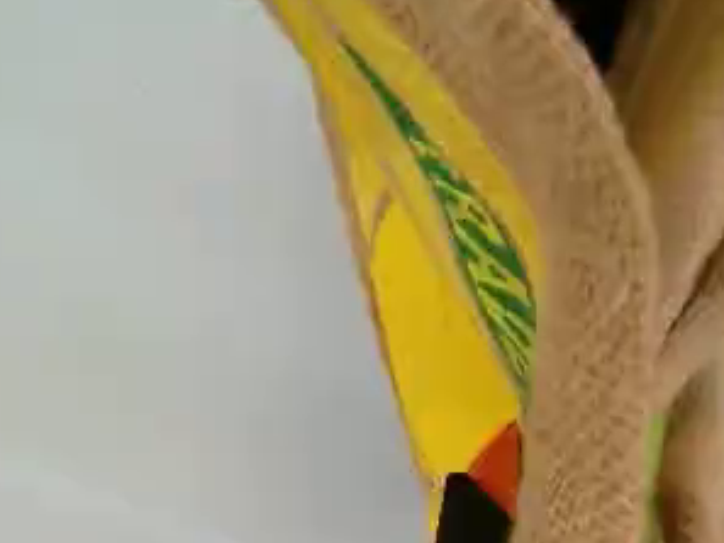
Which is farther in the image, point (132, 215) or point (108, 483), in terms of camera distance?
point (108, 483)

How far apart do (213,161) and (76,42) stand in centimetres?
16.3

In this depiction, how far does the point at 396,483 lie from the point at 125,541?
0.382 m

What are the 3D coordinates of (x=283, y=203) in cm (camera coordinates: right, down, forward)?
(-7.3, -6.7, 66.7)

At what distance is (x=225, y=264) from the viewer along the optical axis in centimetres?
70.3

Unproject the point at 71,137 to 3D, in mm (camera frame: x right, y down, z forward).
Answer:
(-281, -129, 722)

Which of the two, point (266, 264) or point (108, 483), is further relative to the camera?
point (108, 483)

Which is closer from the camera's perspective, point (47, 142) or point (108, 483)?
point (47, 142)

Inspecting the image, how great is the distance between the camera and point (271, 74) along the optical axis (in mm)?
641

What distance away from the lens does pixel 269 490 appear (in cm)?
75.6

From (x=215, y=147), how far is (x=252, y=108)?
57mm

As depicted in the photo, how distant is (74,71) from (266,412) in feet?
1.293

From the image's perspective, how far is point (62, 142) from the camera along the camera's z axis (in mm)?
727

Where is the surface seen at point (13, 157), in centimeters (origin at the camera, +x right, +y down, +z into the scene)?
(-34.7, -11.1, 74.8)

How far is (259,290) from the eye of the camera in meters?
0.699

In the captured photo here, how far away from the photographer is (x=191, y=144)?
68.4cm

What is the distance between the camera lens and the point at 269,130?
2.147 feet

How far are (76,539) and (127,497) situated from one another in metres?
0.109

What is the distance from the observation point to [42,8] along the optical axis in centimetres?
70.0

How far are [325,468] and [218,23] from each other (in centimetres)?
48.5

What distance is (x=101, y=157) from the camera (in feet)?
2.355
